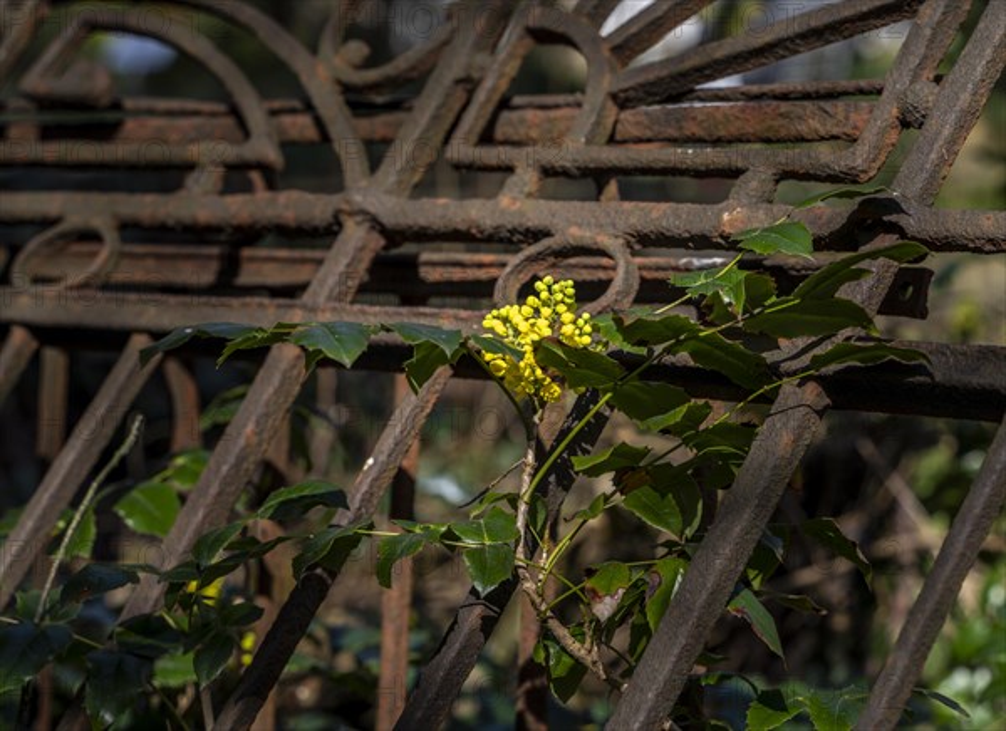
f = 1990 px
how wide would u say the vertical metal bar @ (52,401) is
Answer in m. Number only.
Answer:
0.02
Find the true width of the horizontal metal bar @ (413,275). Answer in m. Number only.
Answer:
0.03
Planning a pinch grasp on the yellow flower cluster @ (532,331): how wide is it, in m? Number only.
Answer:
0.07
What does the metal ring ornament @ (565,252) measure lengthwise, in m? Number only.
Answer:
0.08
How long is the dark green leaf @ (810,319) from one end to the other, in m? Number only.
Answer:
0.07
How far does the horizontal metal bar @ (413,275) lie from the point of view of this shot, in m? Number only.
Answer:
1.41
